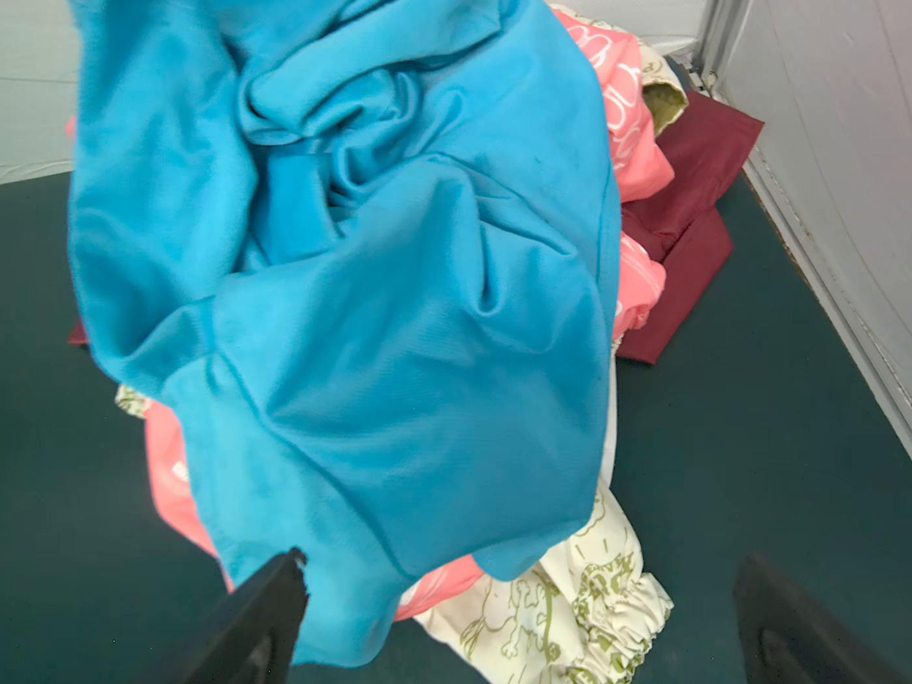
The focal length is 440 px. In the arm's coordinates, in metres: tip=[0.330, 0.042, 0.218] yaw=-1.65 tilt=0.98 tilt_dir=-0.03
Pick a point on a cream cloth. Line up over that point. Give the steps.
Cream cloth: pixel (588, 613)
Going straight down, the gripper lands at: (521, 586)
Offset right in the image ~ 0.036 m
Offset up in the image ~ -0.012 m
Image right, in the arm's axes = (cos(yaw), sin(yaw)) = (cos(-1.65), sin(-1.65)) = (-0.079, -0.997)
Image up, in the arm's axes = (-sin(yaw), cos(yaw)) = (0.997, -0.079)
Move = offset right * image right + offset up * image up = 0.036 * (-0.079, -0.997) + (-0.012) * (0.997, -0.079) = (-0.015, -0.035) m
Goal = tip + move = (0.330, 0.042) + (-0.015, -0.035) = (0.315, 0.007) m
Distance to move = sqrt((-0.015)**2 + (-0.035)**2) = 0.038 m
Already lined up (within 0.02 m)? 0.038 >= 0.02, so no
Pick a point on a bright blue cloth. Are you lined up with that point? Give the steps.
Bright blue cloth: pixel (345, 253)
Going straight down, the gripper lands at: (521, 586)
Offset right in the image ~ -0.060 m
Offset up in the image ~ 0.103 m
Image right, in the arm's axes = (cos(yaw), sin(yaw)) = (cos(-1.65), sin(-1.65)) = (-0.079, -0.997)
Image up, in the arm's axes = (-sin(yaw), cos(yaw)) = (0.997, -0.079)
Move = offset right * image right + offset up * image up = -0.060 * (-0.079, -0.997) + 0.103 * (0.997, -0.079) = (0.107, 0.052) m
Goal = tip + move = (0.330, 0.042) + (0.107, 0.052) = (0.437, 0.094) m
Distance to move = sqrt(0.107**2 + 0.052**2) = 0.119 m
Lined up (within 0.02 m)? 0.119 >= 0.02, so no
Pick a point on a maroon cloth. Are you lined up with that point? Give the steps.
Maroon cloth: pixel (697, 171)
Going straight down, the gripper lands at: (521, 586)
Offset right in the image ~ 0.155 m
Offset up in the image ~ 0.287 m
Image right, in the arm's axes = (cos(yaw), sin(yaw)) = (cos(-1.65), sin(-1.65)) = (-0.079, -0.997)
Image up, in the arm's axes = (-sin(yaw), cos(yaw)) = (0.997, -0.079)
Move = offset right * image right + offset up * image up = 0.155 * (-0.079, -0.997) + 0.287 * (0.997, -0.079) = (0.274, -0.177) m
Goal = tip + move = (0.330, 0.042) + (0.274, -0.177) = (0.604, -0.135) m
Distance to move = sqrt(0.274**2 + (-0.177)**2) = 0.326 m
Lined up (within 0.02 m)? 0.326 >= 0.02, so no
